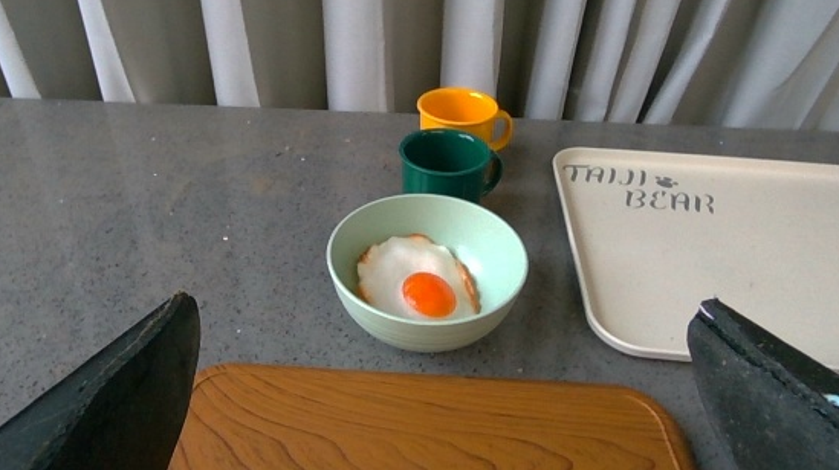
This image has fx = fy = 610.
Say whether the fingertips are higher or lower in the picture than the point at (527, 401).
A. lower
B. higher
B

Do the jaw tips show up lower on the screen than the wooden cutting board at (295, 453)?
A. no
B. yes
A

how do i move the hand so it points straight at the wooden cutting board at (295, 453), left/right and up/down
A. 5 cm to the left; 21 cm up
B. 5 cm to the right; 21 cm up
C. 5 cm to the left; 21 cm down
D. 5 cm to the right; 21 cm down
C

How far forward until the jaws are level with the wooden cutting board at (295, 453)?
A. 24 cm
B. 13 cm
B

